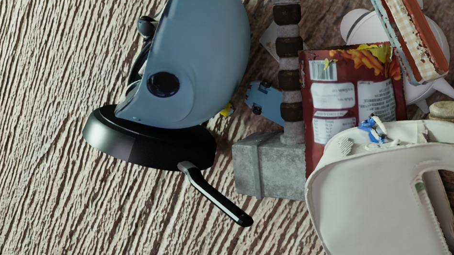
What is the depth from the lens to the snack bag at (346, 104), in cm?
52.2
